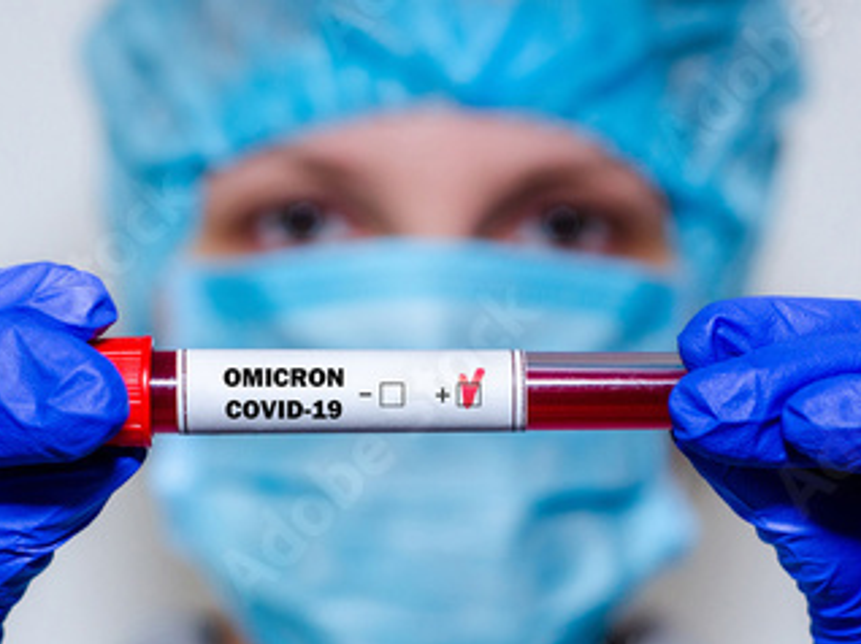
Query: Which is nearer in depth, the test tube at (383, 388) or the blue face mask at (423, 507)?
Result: test tube
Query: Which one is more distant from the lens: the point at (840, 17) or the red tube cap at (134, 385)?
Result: point at (840, 17)
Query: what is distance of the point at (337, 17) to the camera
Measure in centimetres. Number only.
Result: 39.8
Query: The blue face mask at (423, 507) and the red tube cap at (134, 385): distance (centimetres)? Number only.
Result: 12.0
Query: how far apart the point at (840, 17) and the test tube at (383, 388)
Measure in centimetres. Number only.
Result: 19.0
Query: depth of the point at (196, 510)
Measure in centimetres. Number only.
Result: 42.3
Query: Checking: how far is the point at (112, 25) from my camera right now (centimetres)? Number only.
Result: 42.1
